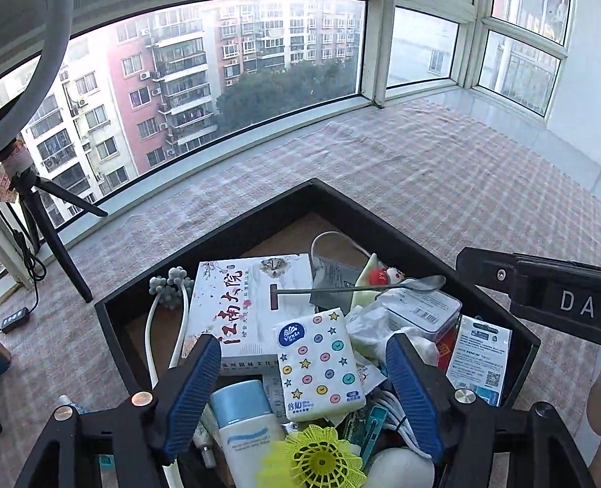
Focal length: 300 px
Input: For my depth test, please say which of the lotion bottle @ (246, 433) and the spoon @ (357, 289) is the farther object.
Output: The spoon
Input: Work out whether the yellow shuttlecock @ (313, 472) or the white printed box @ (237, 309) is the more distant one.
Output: The white printed box
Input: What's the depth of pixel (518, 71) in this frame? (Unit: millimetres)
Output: 871 mm
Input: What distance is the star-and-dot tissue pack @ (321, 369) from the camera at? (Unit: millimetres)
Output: 176 mm
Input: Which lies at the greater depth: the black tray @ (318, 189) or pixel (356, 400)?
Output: The black tray @ (318, 189)
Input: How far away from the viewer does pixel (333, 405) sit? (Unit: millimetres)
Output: 160 mm
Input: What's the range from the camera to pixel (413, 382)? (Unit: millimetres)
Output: 81 mm
